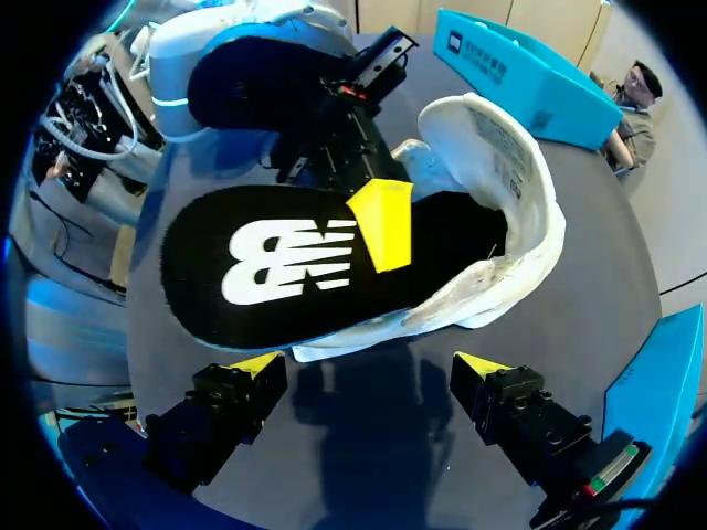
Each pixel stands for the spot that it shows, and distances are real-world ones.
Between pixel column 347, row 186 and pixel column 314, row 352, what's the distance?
13.3 cm.

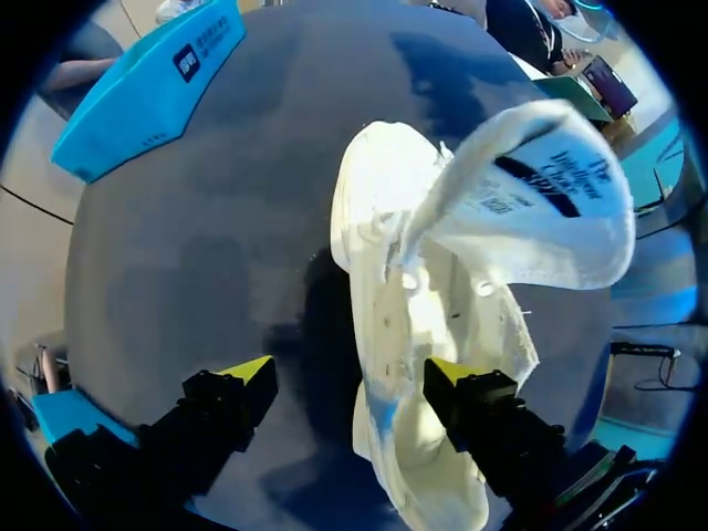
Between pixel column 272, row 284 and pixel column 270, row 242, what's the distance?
3.7 cm.

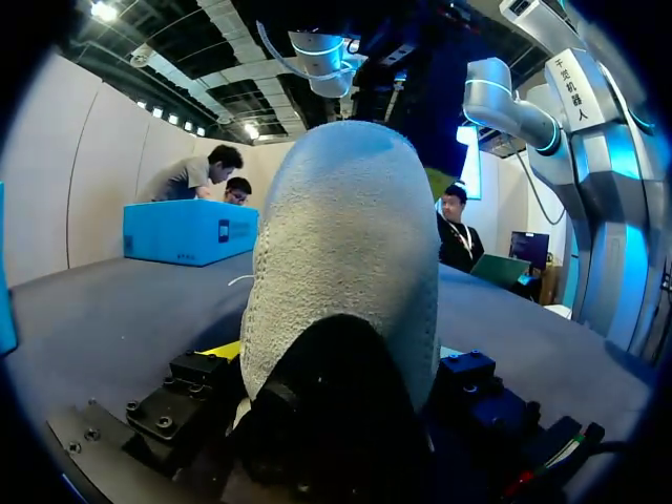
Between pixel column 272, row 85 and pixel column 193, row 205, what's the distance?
457.3 cm.

